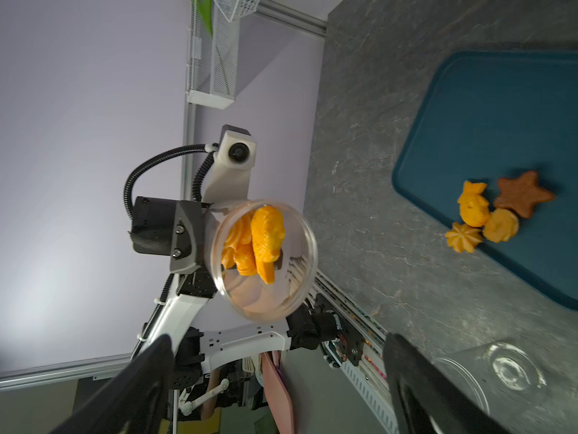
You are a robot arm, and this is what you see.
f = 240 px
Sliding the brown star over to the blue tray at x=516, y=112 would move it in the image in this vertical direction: up.
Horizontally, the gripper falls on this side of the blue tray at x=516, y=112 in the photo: left
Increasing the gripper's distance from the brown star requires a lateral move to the left.
